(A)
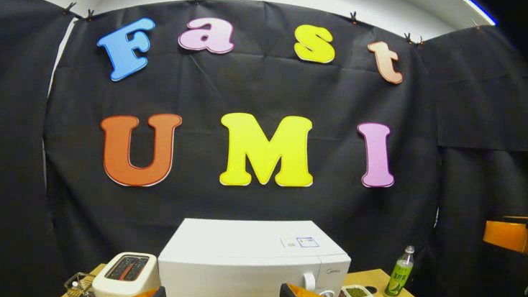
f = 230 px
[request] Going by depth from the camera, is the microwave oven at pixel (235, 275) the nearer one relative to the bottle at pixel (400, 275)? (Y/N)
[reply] Y
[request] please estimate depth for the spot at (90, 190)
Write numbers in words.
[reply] Sixty-three centimetres
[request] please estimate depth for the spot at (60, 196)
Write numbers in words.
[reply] Fifty-eight centimetres
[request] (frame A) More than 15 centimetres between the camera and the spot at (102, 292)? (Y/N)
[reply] Y
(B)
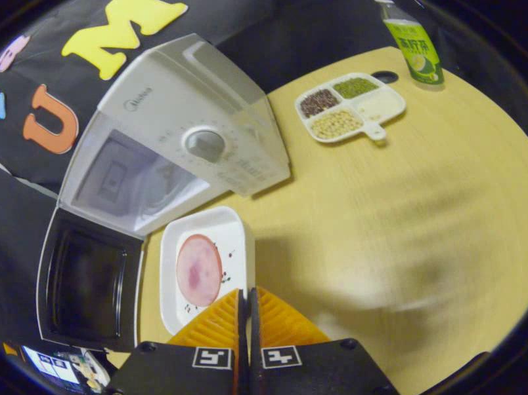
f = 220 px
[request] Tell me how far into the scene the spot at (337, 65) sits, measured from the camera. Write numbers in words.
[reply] Thirty-seven centimetres
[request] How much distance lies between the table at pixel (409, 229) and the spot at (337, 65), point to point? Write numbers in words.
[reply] Forty-three centimetres
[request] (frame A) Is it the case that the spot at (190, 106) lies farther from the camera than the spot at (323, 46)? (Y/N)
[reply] N
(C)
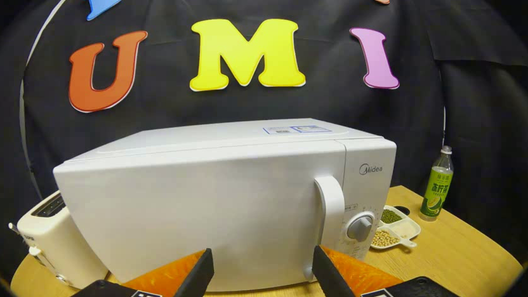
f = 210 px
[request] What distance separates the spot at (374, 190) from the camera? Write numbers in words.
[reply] Twenty centimetres
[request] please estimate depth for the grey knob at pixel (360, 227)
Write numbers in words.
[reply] Twenty centimetres
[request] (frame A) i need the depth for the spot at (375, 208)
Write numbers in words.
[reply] Eighty-three centimetres
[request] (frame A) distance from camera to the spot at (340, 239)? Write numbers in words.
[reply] Eighty centimetres
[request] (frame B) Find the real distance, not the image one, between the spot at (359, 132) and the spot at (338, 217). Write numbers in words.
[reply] Fourteen centimetres
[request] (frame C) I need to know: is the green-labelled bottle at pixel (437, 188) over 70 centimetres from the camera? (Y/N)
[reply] N
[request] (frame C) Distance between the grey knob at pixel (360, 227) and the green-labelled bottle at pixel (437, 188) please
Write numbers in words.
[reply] Thirty centimetres
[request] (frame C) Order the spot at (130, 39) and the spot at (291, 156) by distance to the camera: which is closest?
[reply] The spot at (291, 156)
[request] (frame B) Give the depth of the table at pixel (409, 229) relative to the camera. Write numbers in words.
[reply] Seventeen centimetres
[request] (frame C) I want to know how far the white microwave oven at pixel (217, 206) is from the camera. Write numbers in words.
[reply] Seventeen centimetres
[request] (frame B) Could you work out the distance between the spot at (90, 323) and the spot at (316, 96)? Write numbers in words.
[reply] Sixty-seven centimetres
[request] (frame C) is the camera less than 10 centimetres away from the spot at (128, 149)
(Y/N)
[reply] N
